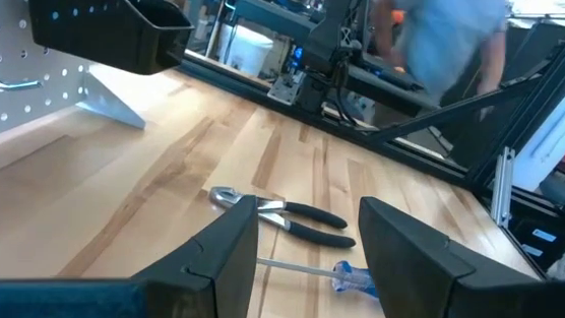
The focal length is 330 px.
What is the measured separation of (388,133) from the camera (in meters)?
0.63

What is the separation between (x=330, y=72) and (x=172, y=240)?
42.5cm

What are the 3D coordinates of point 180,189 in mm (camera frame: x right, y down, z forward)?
(-99, 29, 319)

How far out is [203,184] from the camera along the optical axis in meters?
0.34

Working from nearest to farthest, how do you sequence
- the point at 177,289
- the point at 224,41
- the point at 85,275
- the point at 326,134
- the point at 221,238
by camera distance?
the point at 177,289 → the point at 221,238 → the point at 85,275 → the point at 326,134 → the point at 224,41

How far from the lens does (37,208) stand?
23.6 cm

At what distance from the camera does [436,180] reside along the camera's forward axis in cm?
62.9

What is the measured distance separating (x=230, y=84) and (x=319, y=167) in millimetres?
257

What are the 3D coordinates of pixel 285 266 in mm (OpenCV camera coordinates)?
(2, 89, 275)

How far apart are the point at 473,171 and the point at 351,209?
1.192 ft

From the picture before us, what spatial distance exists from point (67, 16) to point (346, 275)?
0.976 ft

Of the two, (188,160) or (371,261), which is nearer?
(371,261)

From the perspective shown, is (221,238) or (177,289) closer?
(177,289)

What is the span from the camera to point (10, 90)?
27.4 centimetres

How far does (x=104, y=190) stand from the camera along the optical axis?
0.914 feet

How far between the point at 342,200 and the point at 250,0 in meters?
0.83

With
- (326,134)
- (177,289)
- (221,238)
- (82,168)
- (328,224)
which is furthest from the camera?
(326,134)

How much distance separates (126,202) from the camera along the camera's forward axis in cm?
27.7

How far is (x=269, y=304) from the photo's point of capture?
0.793ft

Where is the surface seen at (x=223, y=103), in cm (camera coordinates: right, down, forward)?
(-10.1, -9.5, 55.9)

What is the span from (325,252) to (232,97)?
1.223 ft

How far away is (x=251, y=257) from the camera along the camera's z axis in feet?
0.30

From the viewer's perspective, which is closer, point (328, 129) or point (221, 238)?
point (221, 238)
